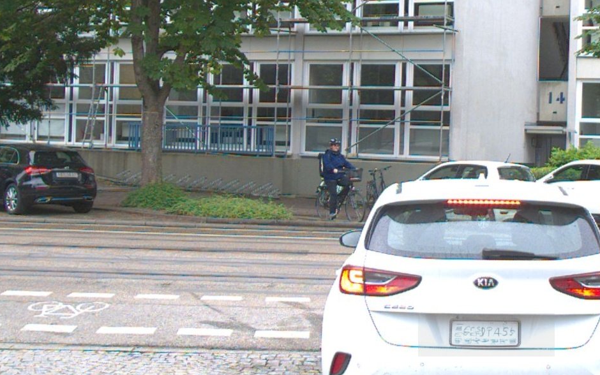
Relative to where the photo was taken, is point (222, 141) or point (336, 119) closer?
point (222, 141)

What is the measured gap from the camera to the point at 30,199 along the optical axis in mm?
22317

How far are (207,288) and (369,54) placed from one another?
20.9m

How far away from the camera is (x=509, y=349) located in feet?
17.0

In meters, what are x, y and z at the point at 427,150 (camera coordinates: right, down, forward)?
(3.91, -1.08, 31.44)

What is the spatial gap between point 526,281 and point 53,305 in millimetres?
6808

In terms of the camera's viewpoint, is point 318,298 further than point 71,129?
No

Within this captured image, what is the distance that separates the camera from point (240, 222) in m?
21.7

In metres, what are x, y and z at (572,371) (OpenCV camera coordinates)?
(1.36, 0.88, 5.08)

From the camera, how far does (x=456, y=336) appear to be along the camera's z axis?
5211mm

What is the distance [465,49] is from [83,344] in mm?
23042

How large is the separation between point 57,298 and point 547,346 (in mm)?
7317

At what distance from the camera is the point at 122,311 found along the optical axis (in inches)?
420

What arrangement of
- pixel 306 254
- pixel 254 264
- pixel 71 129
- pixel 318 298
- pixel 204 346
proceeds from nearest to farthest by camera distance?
pixel 204 346 < pixel 318 298 < pixel 254 264 < pixel 306 254 < pixel 71 129

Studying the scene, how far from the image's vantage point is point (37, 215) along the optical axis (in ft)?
74.7

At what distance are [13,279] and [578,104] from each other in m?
27.2

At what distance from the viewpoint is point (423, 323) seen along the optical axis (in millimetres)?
5284

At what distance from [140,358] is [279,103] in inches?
1003

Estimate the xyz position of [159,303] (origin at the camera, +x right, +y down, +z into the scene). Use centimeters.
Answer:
(-145, 115, 1108)

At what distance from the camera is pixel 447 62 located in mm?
31013

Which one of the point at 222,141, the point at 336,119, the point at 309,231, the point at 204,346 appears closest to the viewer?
the point at 204,346

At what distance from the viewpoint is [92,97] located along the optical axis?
1534 inches

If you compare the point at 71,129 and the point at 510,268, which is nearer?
the point at 510,268
